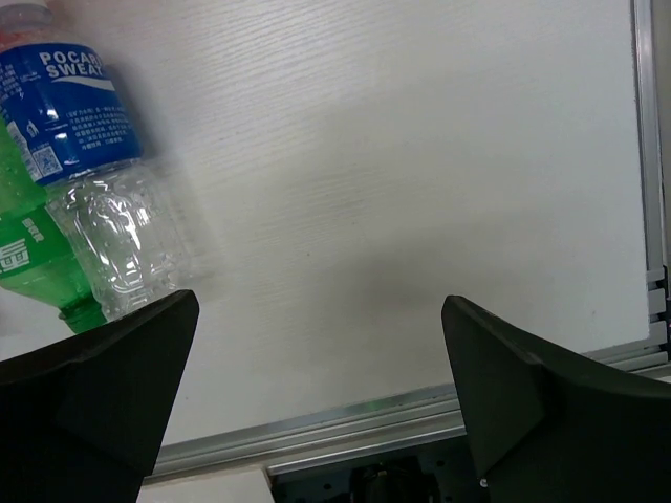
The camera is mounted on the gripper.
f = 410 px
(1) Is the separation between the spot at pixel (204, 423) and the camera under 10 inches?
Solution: no
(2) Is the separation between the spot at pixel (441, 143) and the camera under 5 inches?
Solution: no
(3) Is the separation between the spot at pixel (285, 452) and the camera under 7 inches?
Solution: no
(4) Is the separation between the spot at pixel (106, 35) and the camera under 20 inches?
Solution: yes
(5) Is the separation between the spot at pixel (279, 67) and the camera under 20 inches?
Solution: yes
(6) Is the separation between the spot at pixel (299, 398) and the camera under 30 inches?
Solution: yes
